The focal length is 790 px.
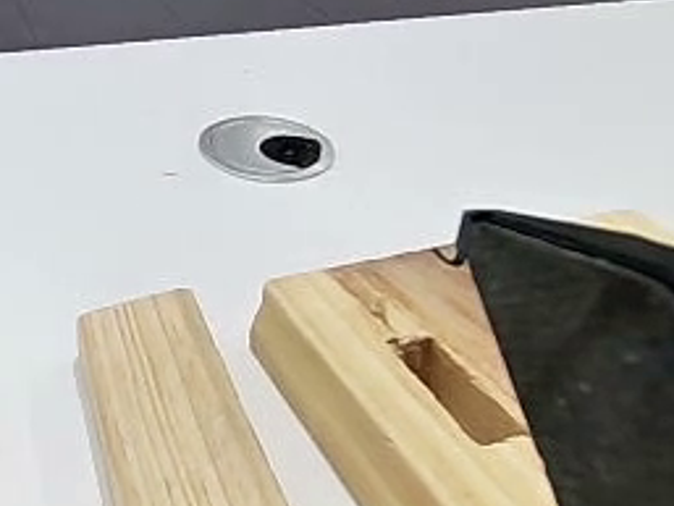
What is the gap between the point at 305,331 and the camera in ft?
0.799

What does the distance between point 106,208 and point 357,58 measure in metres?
0.228

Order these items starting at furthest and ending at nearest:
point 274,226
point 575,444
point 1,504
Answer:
point 274,226 → point 1,504 → point 575,444

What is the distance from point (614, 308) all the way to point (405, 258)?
7.95 inches

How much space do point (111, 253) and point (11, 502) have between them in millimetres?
124

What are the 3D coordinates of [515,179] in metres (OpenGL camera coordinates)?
(0.078, 0.034, -0.397)

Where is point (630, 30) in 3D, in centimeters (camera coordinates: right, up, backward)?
(19.0, 15.2, -60.0)

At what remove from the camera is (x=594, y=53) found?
0.551 meters

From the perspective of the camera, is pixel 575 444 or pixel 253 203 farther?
pixel 253 203

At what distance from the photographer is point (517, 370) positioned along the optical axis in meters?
0.094

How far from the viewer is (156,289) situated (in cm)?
28.4

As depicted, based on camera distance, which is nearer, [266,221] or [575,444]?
[575,444]

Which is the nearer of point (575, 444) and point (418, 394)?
point (575, 444)

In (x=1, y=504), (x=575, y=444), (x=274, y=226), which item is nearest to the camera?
(x=575, y=444)

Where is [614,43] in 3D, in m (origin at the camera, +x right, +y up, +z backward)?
(0.173, 0.137, -0.575)

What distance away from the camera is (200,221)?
1.078 ft

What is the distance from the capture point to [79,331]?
23.3 centimetres

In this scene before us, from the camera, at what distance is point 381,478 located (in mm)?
213

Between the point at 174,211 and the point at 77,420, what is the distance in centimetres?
13.1

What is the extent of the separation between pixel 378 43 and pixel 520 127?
123mm

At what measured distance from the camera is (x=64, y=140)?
36.9 cm

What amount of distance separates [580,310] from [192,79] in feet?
1.282

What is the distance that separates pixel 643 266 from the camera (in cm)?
7.6
